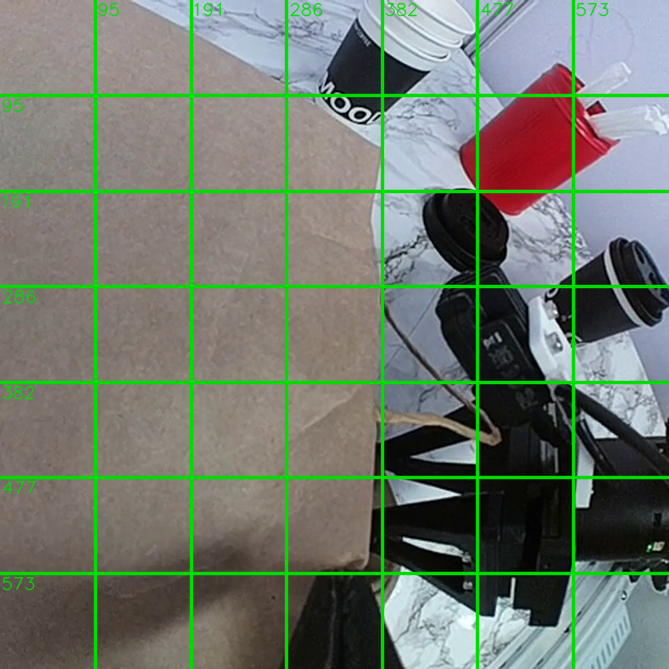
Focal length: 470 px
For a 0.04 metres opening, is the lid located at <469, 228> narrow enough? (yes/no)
No
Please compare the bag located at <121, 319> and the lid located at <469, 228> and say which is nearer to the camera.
bag
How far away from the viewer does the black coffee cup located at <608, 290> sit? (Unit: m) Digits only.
0.374
